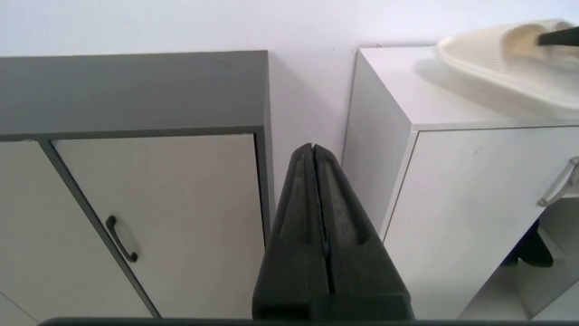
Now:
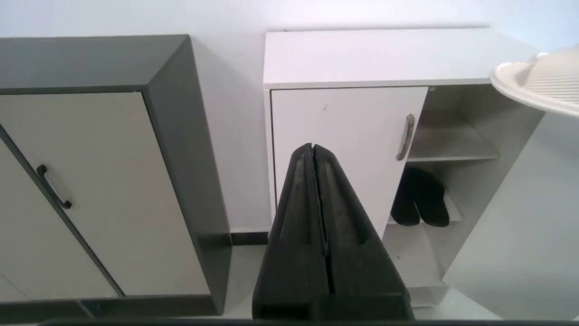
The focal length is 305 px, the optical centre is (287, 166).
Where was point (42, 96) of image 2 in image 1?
[128, 140]
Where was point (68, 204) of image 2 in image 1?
[134, 256]
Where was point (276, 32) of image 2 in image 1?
[370, 48]
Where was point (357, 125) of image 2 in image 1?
[507, 169]
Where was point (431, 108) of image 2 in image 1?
hidden
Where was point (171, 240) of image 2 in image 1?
[244, 290]
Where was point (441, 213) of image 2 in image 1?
[541, 253]
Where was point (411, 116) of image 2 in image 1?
[576, 159]
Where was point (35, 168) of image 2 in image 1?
[104, 220]
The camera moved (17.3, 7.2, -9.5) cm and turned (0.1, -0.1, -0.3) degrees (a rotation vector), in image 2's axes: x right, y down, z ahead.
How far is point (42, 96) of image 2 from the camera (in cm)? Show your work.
Match in image 1: (128, 140)
Lens distortion: small
Corrected for the turn = (128, 140) rotated by (-0.1, 0.1, 0.3) degrees = (129, 140)
Disparity in x = 129 - 42 = 87 px
Pixels from centre = 129 - 287 = -158 px
Depth = (focal length * move right - pixels from centre * move ahead) / disparity = (305 * 17.3 - (-158) * (-9.5)) / 87 = (5276.5 - 1501) / 87 = 3775.5 / 87 = 43.4 cm
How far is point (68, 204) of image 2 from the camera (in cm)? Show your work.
Match in image 1: (134, 256)
Lens distortion: small
Corrected for the turn = (134, 256) rotated by (-0.1, 0.1, 0.3) degrees = (134, 256)
Disparity in x = 134 - 68 = 66 px
Pixels from centre = 134 - 287 = -153 px
Depth = (focal length * move right - pixels from centre * move ahead) / disparity = (305 * 17.3 - (-153) * (-9.5)) / 66 = (5276.5 - 1453.5) / 66 = 3823 / 66 = 57.9 cm
